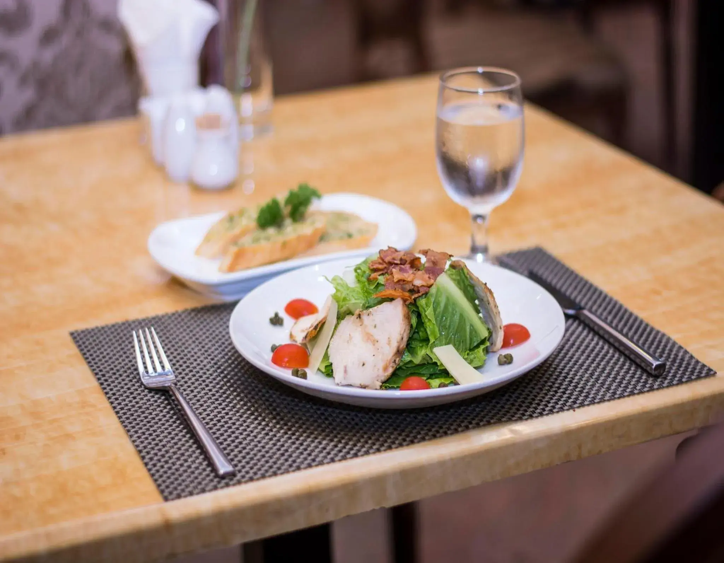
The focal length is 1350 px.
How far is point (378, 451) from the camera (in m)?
0.933
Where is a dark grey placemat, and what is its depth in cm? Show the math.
Position in the image: (332, 427)
Endpoints: (119, 413), (706, 366)
Span in the image = √((706 − 119)² + (413 − 366)²) = 589 px
Physical span ≈ 43.4 cm
Depth = focal length × physical span / span in the image = 1350 × 43.4 / 589 = 99.5 cm
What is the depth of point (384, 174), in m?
1.481
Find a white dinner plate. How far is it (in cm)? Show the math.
Position in the image: (315, 290)
Endpoints: (229, 328), (562, 337)
Span in the image = √((562 − 229)² + (337 − 328)²) = 333 px
Physical span ≈ 26.1 cm
Depth = focal length × physical span / span in the image = 1350 × 26.1 / 333 = 105.8 cm
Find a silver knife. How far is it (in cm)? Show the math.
Position in the image: (595, 323)
Endpoints: (500, 256), (663, 372)
Span in the image = √((663 − 500)² + (372 − 256)²) = 200 px
Physical span ≈ 15.9 cm
Depth = focal length × physical span / span in the image = 1350 × 15.9 / 200 = 107.3 cm
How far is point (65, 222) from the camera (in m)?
1.366
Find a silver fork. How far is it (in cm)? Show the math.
Position in the image: (187, 409)
Endpoints: (133, 331), (229, 475)
Span in the image = √((229 − 133)² + (475 − 331)²) = 173 px
Physical span ≈ 12.4 cm
Depth = focal length × physical span / span in the image = 1350 × 12.4 / 173 = 96.8 cm
